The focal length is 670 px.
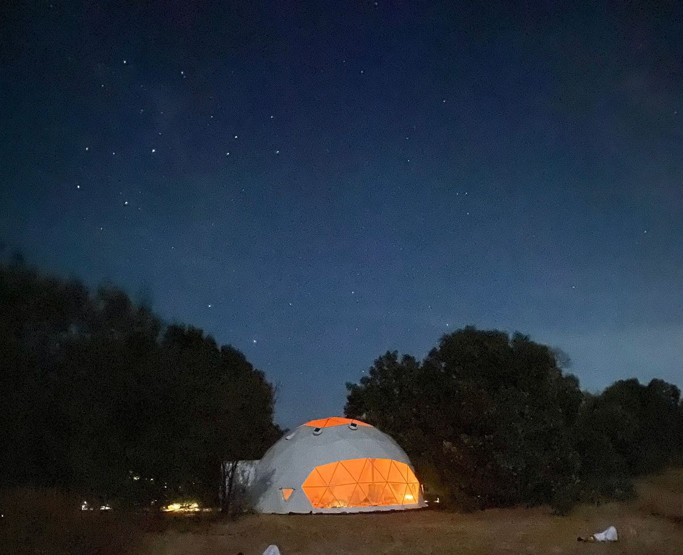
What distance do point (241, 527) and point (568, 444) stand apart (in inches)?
405

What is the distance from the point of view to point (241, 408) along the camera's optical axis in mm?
21453

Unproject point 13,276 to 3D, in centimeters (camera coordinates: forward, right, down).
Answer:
(1603, -788, -3)

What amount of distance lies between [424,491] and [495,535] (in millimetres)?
9117

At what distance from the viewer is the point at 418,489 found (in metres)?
21.9

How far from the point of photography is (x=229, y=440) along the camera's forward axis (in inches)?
675

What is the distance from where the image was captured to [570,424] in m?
21.9

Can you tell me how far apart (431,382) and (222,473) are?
9755 mm

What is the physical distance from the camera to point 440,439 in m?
21.5

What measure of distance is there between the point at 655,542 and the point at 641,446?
22.2 meters

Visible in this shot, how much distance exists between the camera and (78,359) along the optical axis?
15828 millimetres

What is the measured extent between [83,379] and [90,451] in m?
1.78

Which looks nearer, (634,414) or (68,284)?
(68,284)

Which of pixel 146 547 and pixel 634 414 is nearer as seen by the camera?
pixel 146 547

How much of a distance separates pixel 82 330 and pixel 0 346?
386 cm

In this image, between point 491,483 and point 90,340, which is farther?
point 491,483

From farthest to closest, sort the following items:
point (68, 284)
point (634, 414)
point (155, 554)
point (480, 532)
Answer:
point (634, 414) > point (68, 284) > point (480, 532) > point (155, 554)

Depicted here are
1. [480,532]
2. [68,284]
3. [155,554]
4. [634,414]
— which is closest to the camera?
[155,554]

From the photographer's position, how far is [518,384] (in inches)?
853

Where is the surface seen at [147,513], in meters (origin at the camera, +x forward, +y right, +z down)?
(13.95, -4.05, 4.93)

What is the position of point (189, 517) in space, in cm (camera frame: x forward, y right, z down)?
(1603, -364, 577)

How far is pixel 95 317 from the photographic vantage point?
727 inches

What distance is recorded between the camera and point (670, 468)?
32.0 meters
